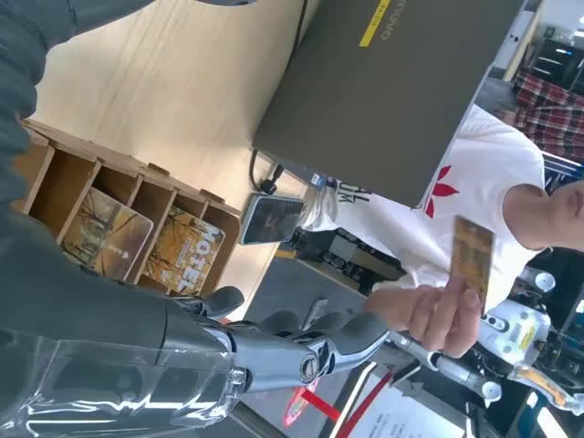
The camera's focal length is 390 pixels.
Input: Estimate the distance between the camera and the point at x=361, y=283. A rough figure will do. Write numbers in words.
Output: Two hundred forty-six centimetres.
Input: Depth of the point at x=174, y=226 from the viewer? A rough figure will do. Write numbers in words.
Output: Thirty centimetres.
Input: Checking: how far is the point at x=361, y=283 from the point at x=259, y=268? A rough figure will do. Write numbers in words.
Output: One hundred ninety centimetres.
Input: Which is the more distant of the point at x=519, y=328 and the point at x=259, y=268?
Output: The point at x=519, y=328.
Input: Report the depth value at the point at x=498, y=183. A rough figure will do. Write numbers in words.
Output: Seventy-six centimetres.
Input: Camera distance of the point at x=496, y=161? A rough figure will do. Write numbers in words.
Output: Seventy-seven centimetres.
